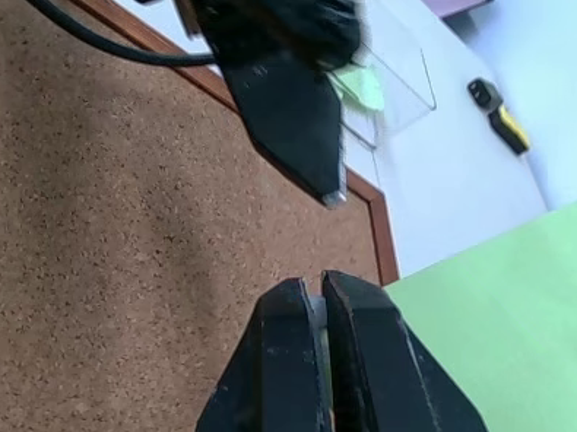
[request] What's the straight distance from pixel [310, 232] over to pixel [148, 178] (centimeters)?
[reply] 10
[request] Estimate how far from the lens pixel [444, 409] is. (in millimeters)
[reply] 67
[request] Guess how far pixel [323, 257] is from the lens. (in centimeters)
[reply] 30
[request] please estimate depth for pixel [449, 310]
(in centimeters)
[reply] 13
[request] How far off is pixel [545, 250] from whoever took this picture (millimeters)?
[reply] 141
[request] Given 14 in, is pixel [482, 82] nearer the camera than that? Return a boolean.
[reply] false
